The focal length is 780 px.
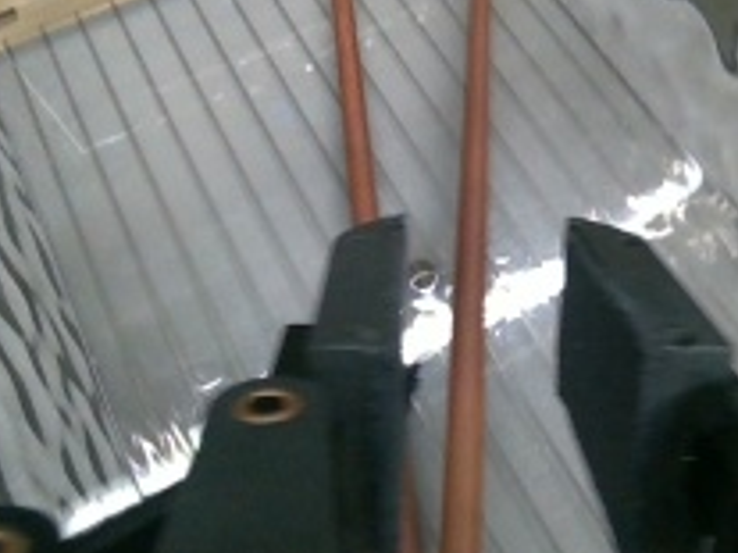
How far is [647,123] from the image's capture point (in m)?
0.194

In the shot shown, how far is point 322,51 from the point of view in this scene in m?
0.210

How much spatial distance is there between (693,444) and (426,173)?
0.126 m

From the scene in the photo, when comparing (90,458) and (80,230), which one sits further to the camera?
(80,230)

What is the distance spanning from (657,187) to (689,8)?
0.059 meters

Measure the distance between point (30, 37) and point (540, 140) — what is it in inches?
5.66

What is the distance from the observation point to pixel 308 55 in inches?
8.25

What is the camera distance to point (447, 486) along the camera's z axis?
0.161 metres

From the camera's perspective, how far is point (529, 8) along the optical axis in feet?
0.689

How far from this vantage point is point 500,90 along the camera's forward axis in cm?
20.1

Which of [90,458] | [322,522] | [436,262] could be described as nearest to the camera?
[322,522]

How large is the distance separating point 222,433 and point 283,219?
12.6 centimetres

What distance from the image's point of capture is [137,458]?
0.557 feet

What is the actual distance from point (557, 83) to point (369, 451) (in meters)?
0.147

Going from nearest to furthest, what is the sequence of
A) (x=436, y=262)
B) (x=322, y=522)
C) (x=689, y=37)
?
(x=322, y=522)
(x=436, y=262)
(x=689, y=37)

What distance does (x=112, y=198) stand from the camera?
19.6cm

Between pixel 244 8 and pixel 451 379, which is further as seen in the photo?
pixel 244 8

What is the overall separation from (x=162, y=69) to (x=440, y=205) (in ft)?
0.282

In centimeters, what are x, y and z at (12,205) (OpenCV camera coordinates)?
(-8.2, -1.7, 18.3)

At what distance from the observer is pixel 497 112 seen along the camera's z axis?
0.198 m

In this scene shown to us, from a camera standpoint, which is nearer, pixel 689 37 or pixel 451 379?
pixel 451 379

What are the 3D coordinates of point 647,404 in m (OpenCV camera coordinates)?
(0.028, 0.013, 0.076)

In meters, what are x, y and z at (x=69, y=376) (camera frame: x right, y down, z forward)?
(-0.061, 0.020, 0.163)
